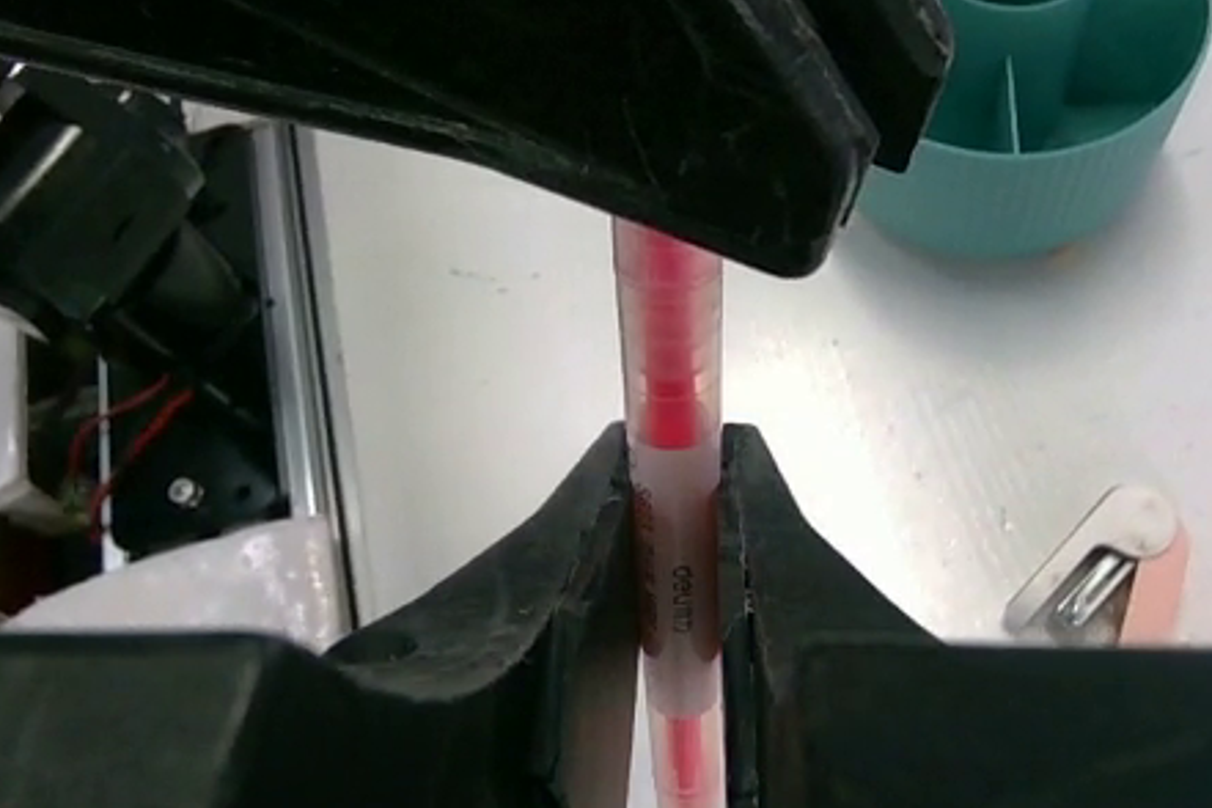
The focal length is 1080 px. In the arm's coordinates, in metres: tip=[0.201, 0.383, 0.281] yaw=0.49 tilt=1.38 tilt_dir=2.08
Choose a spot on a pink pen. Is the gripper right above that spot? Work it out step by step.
Pink pen: pixel (666, 278)
Where the gripper would land: (682, 449)
Offset right in the picture ≈ 0.004 m
Offset up in the picture ≈ -0.001 m
Picture right, in the arm's axes = (cos(yaw), sin(yaw)) = (cos(0.49), sin(0.49)) = (0.882, 0.471)
Picture up, in the arm's axes = (-sin(yaw), cos(yaw)) = (-0.471, 0.882)
Move = offset right × picture right + offset up × picture up = 0.004 × (0.882, 0.471) + (-0.001) × (-0.471, 0.882) = (0.004, 0.001) m
New position = tip + move = (0.201, 0.383) + (0.004, 0.001) = (0.205, 0.384) m
Distance to move = √(0.004² + 0.001²) = 0.004 m
Lined up (within 0.02 m)? 0.004 < 0.02, so yes
